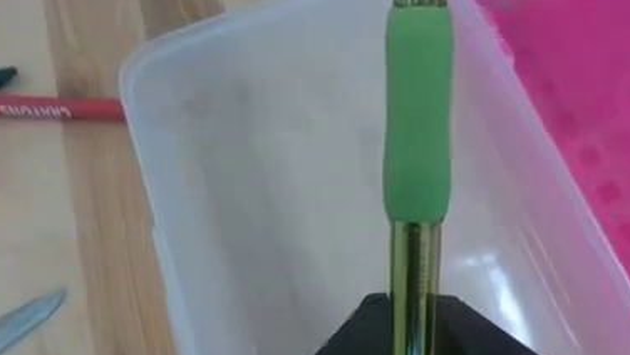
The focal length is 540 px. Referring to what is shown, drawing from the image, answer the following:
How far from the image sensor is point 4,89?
0.837ft

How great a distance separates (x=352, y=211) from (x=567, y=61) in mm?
112

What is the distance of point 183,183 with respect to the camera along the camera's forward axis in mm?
217

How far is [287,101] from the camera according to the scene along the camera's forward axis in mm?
231

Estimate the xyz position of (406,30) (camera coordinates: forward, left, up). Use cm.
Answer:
(8.8, -1.5, 2.3)

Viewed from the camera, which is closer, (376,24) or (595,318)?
(595,318)

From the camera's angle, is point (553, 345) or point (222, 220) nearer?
point (553, 345)

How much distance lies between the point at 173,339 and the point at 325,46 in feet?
0.43

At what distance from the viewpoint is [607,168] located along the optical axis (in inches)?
8.03

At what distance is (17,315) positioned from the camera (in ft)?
0.69

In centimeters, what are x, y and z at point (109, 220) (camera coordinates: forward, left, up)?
(22.4, 8.2, -1.8)

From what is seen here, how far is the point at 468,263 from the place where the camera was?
0.19m

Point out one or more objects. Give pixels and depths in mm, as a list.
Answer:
- green pen (413, 104): 90 mm

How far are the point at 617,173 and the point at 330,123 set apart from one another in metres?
0.11

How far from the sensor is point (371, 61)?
0.23 m

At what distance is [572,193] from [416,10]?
10.7 centimetres

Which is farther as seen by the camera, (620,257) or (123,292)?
(123,292)

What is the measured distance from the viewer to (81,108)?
0.24 meters
